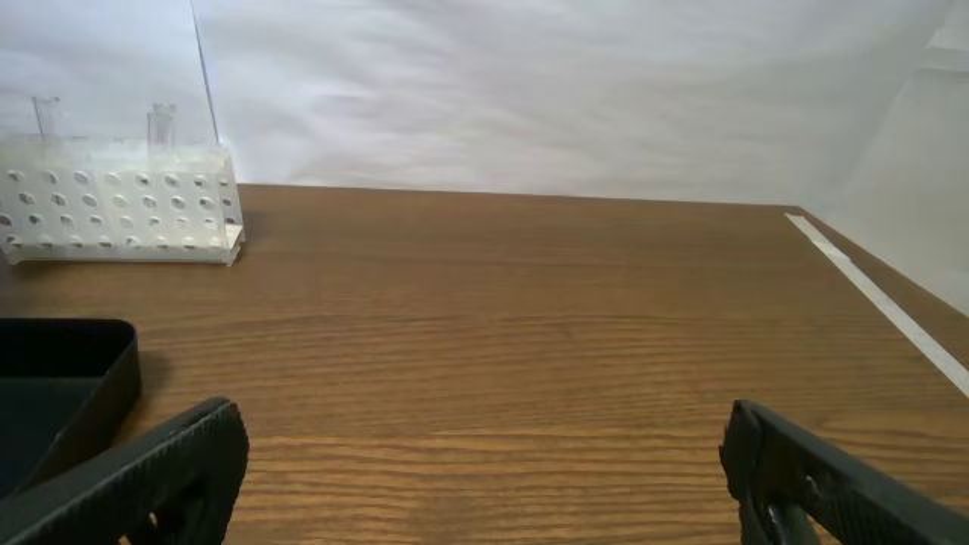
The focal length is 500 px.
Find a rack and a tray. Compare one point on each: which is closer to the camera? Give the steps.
Rack: pixel (123, 212), depth ≈ 41.6 cm
Tray: pixel (68, 377), depth ≈ 31.7 cm
Comparison: 31.7 < 41.6
Closer: tray
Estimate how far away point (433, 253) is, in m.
0.501
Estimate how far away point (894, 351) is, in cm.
43.6
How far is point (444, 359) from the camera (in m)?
0.370
